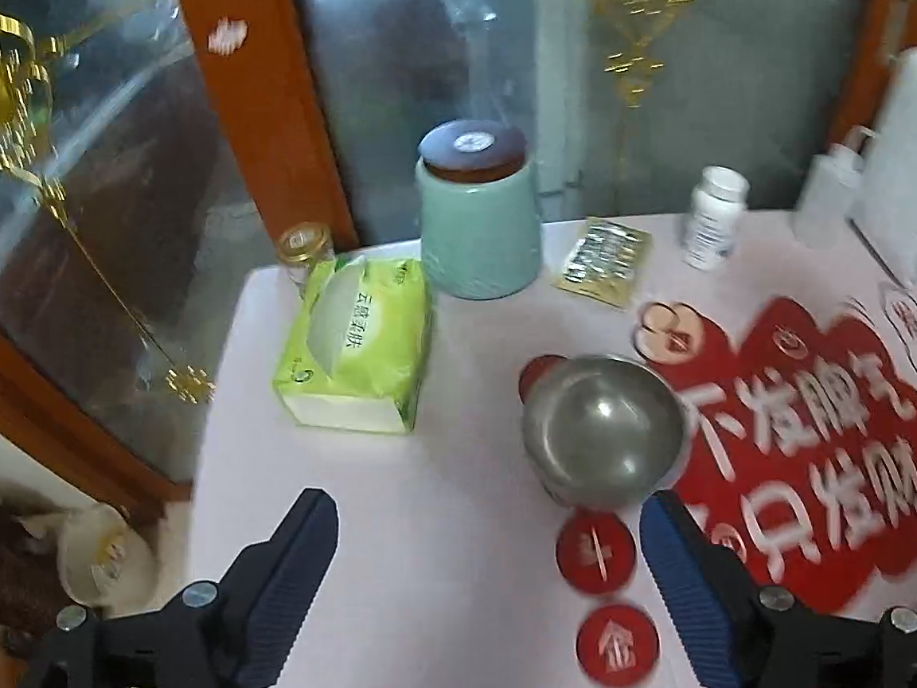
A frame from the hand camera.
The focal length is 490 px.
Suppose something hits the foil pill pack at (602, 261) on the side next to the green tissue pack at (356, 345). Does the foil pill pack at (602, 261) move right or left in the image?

right

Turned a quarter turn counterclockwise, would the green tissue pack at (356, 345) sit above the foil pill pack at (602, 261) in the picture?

no

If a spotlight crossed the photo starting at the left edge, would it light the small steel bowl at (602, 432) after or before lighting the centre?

after

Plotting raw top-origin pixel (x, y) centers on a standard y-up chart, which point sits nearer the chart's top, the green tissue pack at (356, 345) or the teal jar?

the green tissue pack

